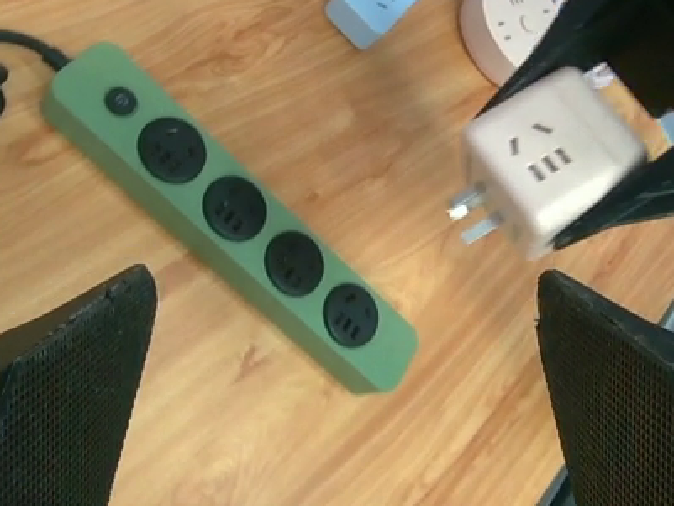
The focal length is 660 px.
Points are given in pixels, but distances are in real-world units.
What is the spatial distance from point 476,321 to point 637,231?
0.230 metres

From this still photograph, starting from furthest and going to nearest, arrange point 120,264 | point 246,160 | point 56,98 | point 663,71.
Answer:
1. point 246,160
2. point 120,264
3. point 56,98
4. point 663,71

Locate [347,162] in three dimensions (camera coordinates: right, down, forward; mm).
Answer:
(7, -61, 435)

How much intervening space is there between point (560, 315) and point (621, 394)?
0.029 meters

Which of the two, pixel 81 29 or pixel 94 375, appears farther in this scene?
pixel 81 29

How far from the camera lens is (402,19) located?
0.491 m

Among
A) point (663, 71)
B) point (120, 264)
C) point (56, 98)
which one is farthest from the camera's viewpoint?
point (120, 264)

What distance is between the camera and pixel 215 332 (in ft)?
1.193

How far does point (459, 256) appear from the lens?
470 mm

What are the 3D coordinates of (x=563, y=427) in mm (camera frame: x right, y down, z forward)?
(45, 34, 131)

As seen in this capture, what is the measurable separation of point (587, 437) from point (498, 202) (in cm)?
16.0

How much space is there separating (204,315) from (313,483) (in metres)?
0.112

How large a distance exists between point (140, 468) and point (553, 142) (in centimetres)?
24.6

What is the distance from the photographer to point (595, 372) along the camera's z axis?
113 mm

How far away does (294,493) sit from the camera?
1.211 feet

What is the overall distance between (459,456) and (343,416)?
91 mm

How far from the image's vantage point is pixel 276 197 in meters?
0.401

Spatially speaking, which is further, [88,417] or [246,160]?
[246,160]

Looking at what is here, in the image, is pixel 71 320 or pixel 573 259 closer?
pixel 71 320

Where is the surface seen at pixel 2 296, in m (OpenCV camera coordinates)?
(-0.157, 0.020, 0.312)

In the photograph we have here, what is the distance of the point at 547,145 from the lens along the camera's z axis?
25.7 cm

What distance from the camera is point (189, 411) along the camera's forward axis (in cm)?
34.7

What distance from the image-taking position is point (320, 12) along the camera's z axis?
45.0cm
